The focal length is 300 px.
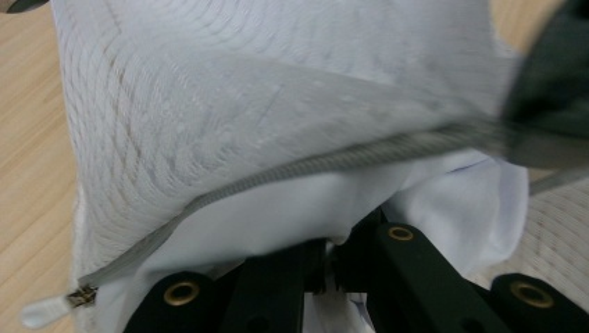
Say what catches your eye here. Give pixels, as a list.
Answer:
- grey zipper (291, 169)

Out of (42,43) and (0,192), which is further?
(42,43)

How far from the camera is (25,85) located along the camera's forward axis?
0.190 meters

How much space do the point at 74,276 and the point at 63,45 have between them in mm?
153

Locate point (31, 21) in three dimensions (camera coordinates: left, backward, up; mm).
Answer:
(189, -215, 104)

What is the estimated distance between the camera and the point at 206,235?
0.233ft

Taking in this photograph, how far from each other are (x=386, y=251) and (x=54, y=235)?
0.556 ft

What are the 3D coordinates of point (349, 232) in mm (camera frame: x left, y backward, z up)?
(-14, -79, -17)

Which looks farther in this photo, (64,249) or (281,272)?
(64,249)

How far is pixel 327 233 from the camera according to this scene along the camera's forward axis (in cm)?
7.7

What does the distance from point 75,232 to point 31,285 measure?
29mm

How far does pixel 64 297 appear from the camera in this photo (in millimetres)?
132

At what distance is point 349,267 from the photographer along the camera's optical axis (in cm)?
7.8

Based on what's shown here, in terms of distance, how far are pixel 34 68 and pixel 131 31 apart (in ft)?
0.225

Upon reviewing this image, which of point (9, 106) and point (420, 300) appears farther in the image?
point (9, 106)

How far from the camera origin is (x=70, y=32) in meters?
0.200

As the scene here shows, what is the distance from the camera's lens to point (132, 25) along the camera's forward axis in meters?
0.196

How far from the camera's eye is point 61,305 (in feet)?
0.423
